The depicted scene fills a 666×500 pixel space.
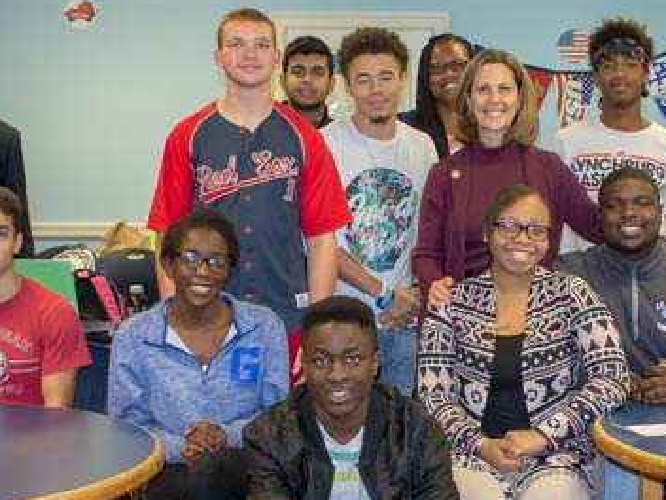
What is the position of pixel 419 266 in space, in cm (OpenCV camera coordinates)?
(25, 5, 341)

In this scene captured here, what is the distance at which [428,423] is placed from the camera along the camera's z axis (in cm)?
256

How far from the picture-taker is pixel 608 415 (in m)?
2.70

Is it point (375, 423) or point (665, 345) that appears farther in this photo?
point (665, 345)

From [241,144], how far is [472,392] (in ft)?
3.06

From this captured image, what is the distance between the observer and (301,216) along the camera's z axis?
334cm

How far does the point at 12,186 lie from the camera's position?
4.99m

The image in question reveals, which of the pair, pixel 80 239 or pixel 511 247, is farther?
pixel 80 239

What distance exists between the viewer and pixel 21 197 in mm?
5153

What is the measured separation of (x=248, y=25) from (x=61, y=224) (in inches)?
183

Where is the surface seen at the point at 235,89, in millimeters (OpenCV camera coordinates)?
(-263, -435, 3310)

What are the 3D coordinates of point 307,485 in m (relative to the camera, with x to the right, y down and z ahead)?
(-0.05, 0.49, 2.54)

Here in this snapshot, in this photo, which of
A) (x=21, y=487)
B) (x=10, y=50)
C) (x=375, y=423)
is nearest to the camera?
(x=21, y=487)

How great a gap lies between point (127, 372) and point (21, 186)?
92.7 inches

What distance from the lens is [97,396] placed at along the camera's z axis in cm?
384

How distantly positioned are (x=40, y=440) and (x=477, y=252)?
140 cm

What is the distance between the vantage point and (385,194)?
12.1 feet

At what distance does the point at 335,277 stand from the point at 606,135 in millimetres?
985

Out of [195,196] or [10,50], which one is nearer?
[195,196]

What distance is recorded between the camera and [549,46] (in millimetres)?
7498

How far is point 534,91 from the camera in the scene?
3452 millimetres

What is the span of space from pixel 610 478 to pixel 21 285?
5.17ft

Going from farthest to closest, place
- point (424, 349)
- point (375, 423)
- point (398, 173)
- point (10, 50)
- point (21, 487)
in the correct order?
point (10, 50) → point (398, 173) → point (424, 349) → point (375, 423) → point (21, 487)
